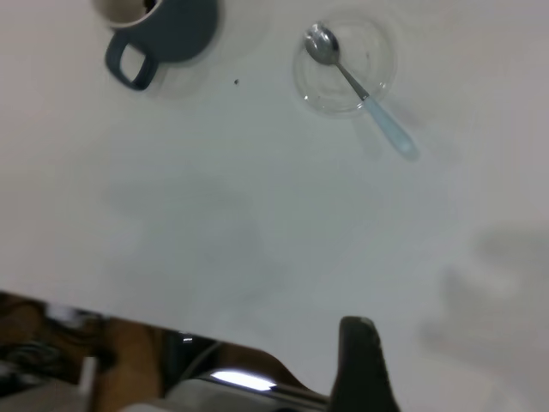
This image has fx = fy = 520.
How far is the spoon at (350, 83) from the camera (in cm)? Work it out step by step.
Physical span ≈ 14.2 cm
Endpoints: (309, 28), (406, 156)
Span in pixels = √((406 - 309)² + (156 - 28)²) = 161 px
Distance = focal length · physical span / span in pixels = 520 · 14.2 / 161 = 45.9 cm
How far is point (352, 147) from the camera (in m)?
0.448
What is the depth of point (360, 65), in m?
0.447
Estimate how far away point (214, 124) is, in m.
0.489
